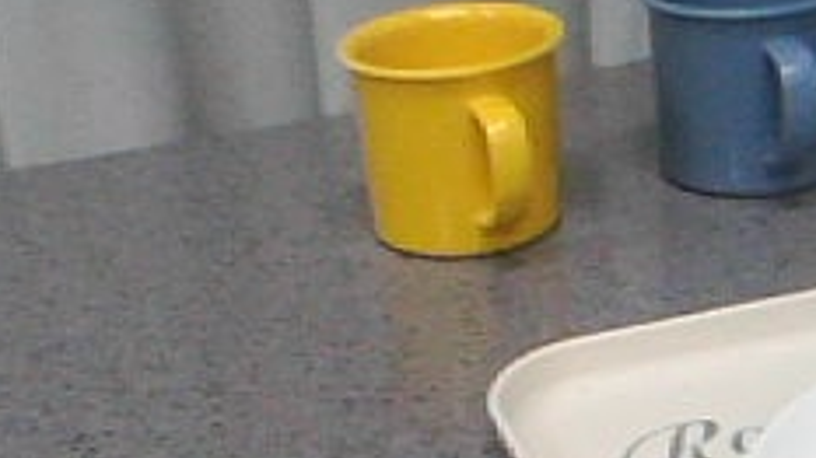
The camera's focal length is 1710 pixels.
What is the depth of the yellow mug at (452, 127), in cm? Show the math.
Actual size ~ 6.7 cm
Edges: (362, 127), (558, 127)
Size in the image = 558 - 362 = 196 px
Depth = focal length * actual size / size in the image = 1710 * 6.7 / 196 = 58.5 cm
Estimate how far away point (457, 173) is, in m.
0.579
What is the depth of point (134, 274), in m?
0.616
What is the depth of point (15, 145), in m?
0.733
